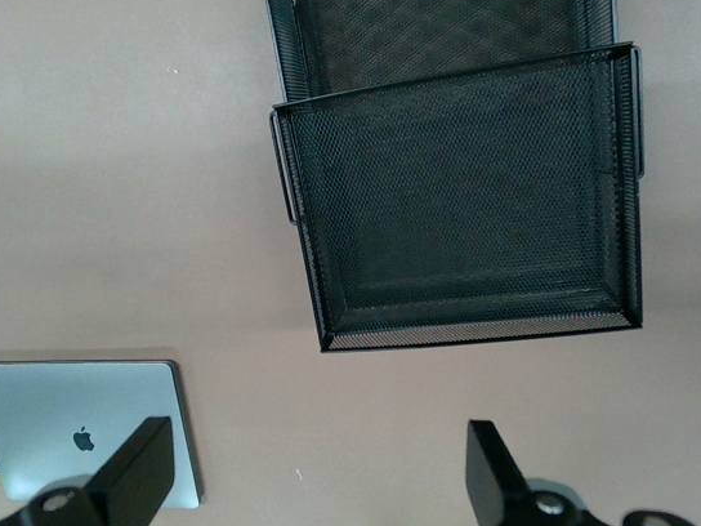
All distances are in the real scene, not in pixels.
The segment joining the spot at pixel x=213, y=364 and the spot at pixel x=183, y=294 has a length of 0.094 m.
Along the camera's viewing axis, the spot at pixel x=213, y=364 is 0.619 m out.
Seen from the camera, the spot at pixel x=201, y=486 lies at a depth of 0.677 m.
